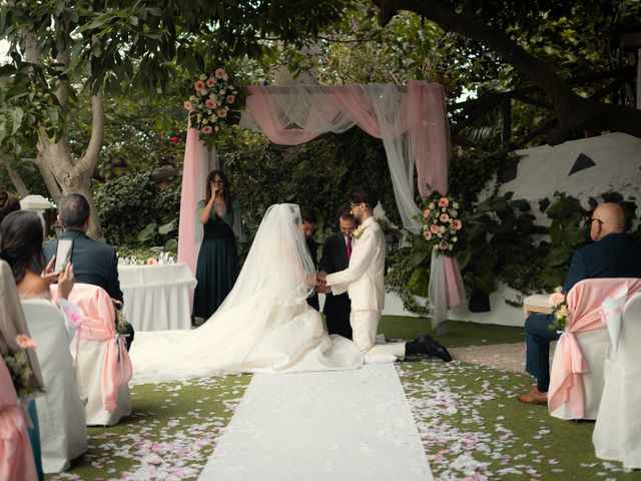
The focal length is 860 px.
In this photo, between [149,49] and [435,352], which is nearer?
[149,49]

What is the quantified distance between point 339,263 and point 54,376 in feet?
13.6

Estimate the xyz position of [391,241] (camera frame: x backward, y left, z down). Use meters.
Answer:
(-11.78, -0.97, 0.01)

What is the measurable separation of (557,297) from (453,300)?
431 cm

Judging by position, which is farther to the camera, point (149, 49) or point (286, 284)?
point (286, 284)

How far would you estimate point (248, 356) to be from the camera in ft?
22.5

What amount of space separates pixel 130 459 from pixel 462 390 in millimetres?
2628

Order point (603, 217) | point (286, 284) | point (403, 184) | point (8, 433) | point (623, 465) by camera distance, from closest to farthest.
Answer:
1. point (8, 433)
2. point (623, 465)
3. point (603, 217)
4. point (286, 284)
5. point (403, 184)

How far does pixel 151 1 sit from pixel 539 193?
605 cm

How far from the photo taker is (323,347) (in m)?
7.09

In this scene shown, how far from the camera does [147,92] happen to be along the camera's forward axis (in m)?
5.74

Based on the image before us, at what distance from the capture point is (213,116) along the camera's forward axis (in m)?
8.93

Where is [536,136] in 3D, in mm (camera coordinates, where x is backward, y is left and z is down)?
(-11648, -2936, -1410)

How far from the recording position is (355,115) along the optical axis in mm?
9336

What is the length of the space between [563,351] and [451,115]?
7267 mm

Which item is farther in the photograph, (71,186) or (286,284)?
(71,186)

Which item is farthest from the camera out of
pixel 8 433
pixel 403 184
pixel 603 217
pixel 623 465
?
pixel 403 184

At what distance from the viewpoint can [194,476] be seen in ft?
13.3

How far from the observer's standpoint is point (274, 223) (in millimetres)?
7246

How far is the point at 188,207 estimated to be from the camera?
370 inches

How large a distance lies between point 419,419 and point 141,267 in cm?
397

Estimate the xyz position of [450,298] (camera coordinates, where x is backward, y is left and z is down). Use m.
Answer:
(-9.22, -1.40, 0.62)

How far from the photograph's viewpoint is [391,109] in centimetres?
930
